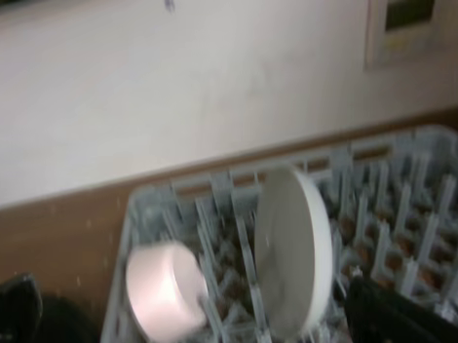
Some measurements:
Query: Tell me the gap between the fingertips and the white plate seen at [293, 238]. Give it in meters.
Result: ~0.271 meters
